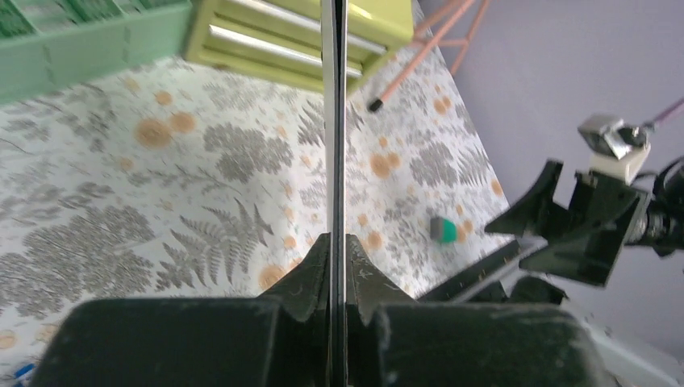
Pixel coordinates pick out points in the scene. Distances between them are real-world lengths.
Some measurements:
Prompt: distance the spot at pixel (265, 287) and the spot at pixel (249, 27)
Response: Approx. 33.9 centimeters

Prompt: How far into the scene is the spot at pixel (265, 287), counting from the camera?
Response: Approx. 44.5 centimeters

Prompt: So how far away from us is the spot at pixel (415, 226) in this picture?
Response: Approx. 63.6 centimeters

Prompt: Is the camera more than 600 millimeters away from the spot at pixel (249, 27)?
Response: No

